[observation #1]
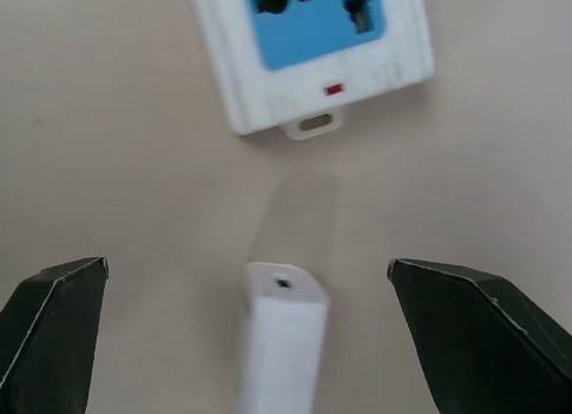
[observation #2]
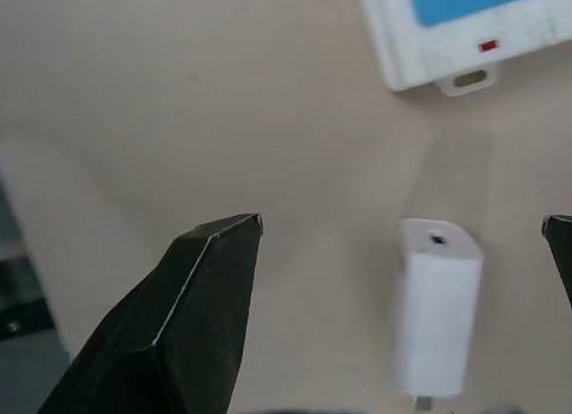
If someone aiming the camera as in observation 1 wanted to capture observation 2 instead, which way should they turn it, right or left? Left
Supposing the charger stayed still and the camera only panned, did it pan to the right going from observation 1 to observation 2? No
